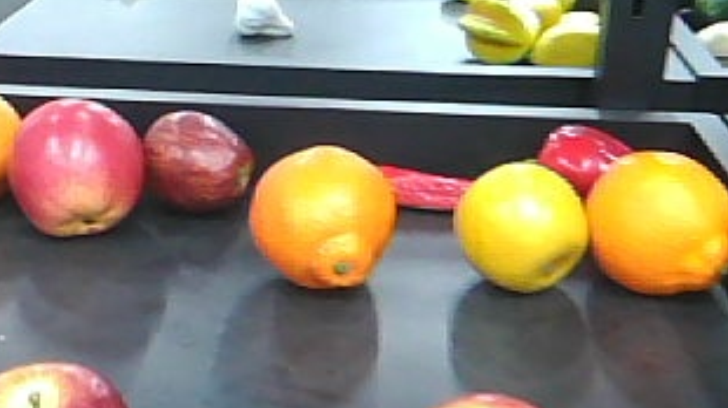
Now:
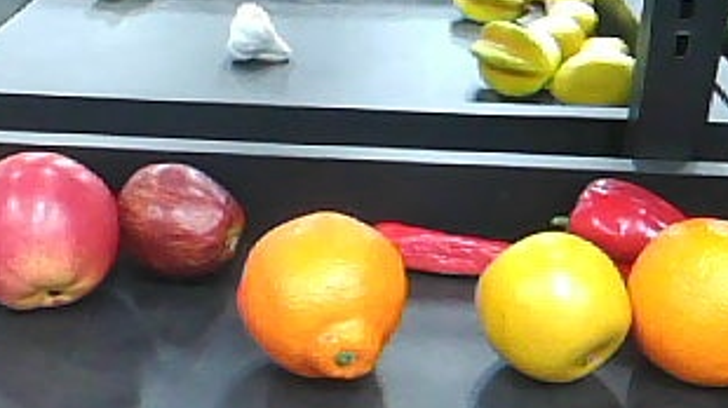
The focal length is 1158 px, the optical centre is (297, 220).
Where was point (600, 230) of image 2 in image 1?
[565, 167]
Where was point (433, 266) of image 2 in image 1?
[420, 202]
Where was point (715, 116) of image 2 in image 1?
[672, 73]
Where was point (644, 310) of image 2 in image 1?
[599, 228]
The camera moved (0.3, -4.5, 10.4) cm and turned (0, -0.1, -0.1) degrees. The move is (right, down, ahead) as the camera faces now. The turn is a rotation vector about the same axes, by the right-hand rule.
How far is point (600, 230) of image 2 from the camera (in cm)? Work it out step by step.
In image 1: (565, 167)
Lens distortion: small
With the camera's turn undone = (565, 167) rotated by (0, 0.1, 0.1) degrees = (567, 167)
Parallax in y = 167 - 230 = -63 px
Pixels from centre = 167 - 220 = -53 px
Depth = (focal length × move down - pixels from centre × move ahead) / parallax = (1158 × (-4.5) - (-53) × 10.4) / (-63) = (-5211 - (-551.2)) / (-63) = -4659.8 / (-63) = 74.0 cm
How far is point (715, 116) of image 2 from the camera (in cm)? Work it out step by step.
In image 1: (672, 73)
Lens distortion: small
With the camera's turn undone = (672, 73) rotated by (0, 0.1, 0.1) degrees = (674, 74)
Parallax in y = 74 - 116 = -42 px
Pixels from centre = 74 - 220 = -146 px
Depth = (focal length × move down - pixels from centre × move ahead) / parallax = (1158 × (-4.5) - (-146) × 10.4) / (-42) = (-5211 - (-1518.4)) / (-42) = -3692.6 / (-42) = 87.9 cm
